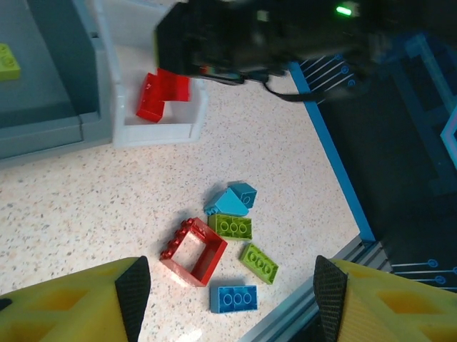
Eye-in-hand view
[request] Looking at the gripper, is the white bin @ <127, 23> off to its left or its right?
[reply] left
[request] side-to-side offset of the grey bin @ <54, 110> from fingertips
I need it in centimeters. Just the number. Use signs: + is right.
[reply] -21.0
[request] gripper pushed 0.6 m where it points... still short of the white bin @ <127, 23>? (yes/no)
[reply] No
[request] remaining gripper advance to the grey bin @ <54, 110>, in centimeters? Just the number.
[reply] 24.9
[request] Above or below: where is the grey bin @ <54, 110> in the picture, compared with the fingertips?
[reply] Above
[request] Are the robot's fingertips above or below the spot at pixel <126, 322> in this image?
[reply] Above
